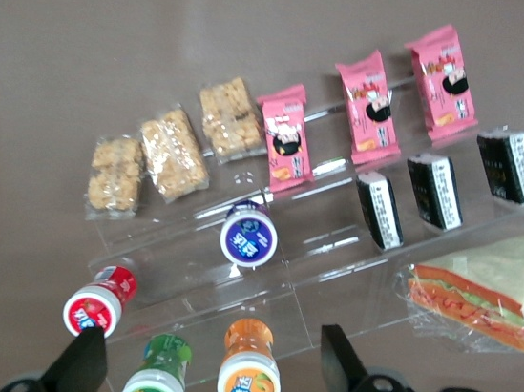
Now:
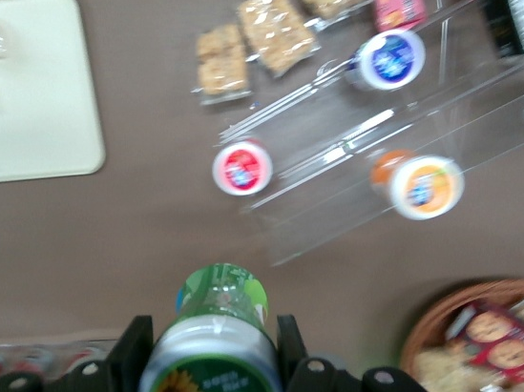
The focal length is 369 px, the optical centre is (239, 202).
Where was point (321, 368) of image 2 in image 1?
on the gripper
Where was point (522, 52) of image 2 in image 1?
[381, 245]
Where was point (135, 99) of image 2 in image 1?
[27, 189]
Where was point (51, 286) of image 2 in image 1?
out of view
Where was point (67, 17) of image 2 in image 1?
out of view
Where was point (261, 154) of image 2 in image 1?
[110, 304]
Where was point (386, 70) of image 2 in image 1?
[240, 249]
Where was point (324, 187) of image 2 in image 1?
[207, 307]
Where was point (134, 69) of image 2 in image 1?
[30, 160]
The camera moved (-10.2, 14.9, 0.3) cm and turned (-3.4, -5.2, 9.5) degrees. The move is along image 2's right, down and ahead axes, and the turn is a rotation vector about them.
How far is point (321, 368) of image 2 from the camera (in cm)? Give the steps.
Same point in image 1: it moves with the camera, so can't triangulate
Depth by eye ≈ 10.2 cm
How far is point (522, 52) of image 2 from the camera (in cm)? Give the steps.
Same point in image 1: (381, 245)
Lens distortion: small
Corrected for the turn = (381, 245) rotated by (3.4, 5.2, -9.5) degrees = (424, 197)
Disparity in y = 197 − 52 = 145 px
Pixels from centre = 197 − 202 = -5 px
Depth = (focal length × move down − pixels from centre × move ahead) / disparity = (369 × 14.9 − (-5) × 0.3) / 145 = (5498.1 − (-1.5)) / 145 = 5499.6 / 145 = 37.9 cm
